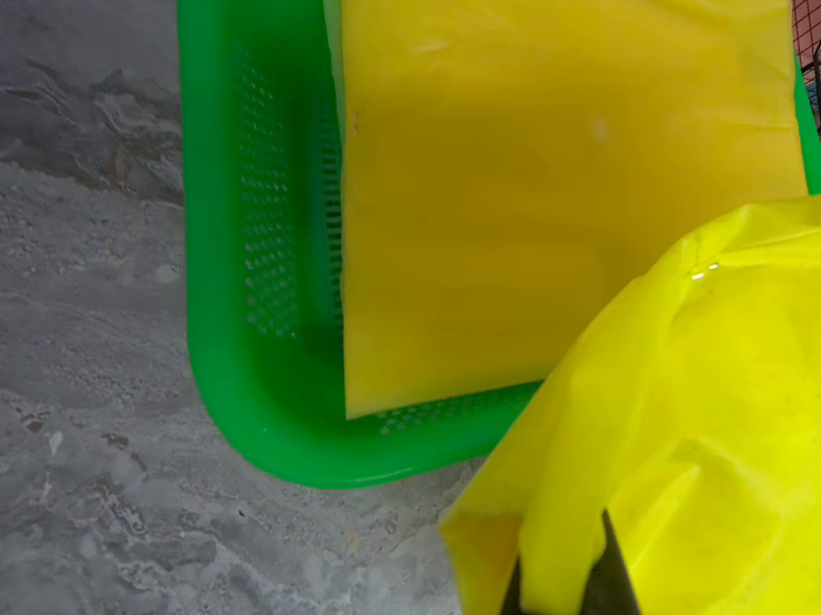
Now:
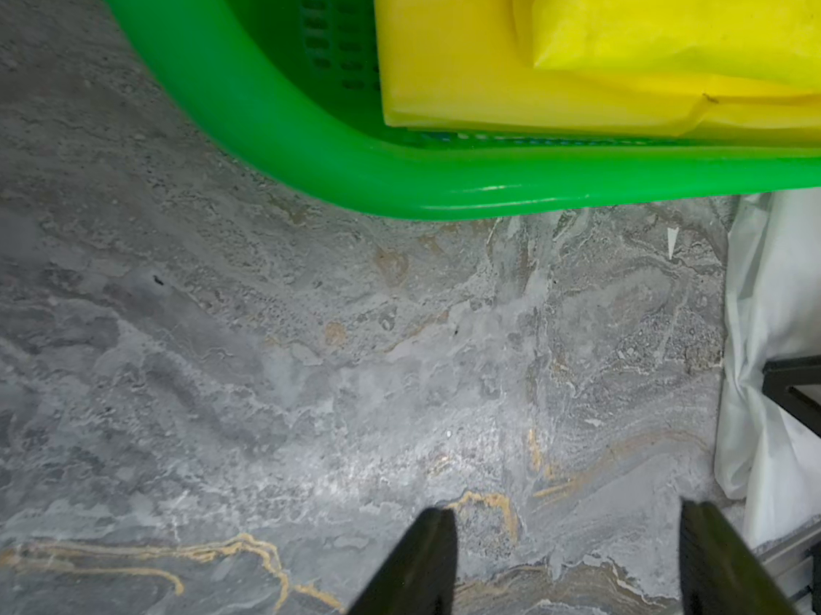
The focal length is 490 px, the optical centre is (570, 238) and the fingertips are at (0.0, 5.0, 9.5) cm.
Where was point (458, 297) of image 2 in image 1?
[445, 501]
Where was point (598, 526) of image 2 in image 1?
out of view
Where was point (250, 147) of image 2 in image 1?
[263, 459]
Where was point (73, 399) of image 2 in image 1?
[187, 601]
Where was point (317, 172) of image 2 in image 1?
[302, 472]
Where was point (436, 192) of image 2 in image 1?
[373, 469]
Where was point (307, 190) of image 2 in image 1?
[293, 479]
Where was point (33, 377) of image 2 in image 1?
[167, 586]
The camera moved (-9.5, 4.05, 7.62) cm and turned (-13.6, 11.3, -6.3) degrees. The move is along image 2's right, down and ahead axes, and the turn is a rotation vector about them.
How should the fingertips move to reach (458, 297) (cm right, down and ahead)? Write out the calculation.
Match in image 1: (445, 501)
Lens distortion: small
Corrected for the turn = (445, 501) rotated by (13.6, -11.3, 6.3) degrees = (330, 360)
Parallax in x = 330 - 458 = -128 px
Pixels from centre = 330 - 570 = -240 px
Depth = (focal length * move right - pixels from centre * move ahead) / parallax = (490 * (-9.5) - (-240) * 7.62) / (-128) = (-4655 - (-1828.8)) / (-128) = -2826.2 / (-128) = 22.1 cm
Right of the camera ~ -5.1 cm
Down from the camera ~ 2.5 cm
From the fingertips = (right, down, depth) - fingertips = (-5.1, 2.5, 22.1) - (0.0, 5.0, 9.5) = (-5.1, -2.5, 12.6) cm
Between the fingers? no
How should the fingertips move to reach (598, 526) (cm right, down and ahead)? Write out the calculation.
Match in image 1: out of view, so can't triangulate
Depth by eye ~ 27.1 cm
Right of the camera ~ 1.6 cm
Down from the camera ~ 14.9 cm
From the fingertips = (right, down, depth) - fingertips = (1.6, 14.9, 27.1) - (0.0, 5.0, 9.5) = (1.6, 9.9, 17.6) cm
Between the fingers? no
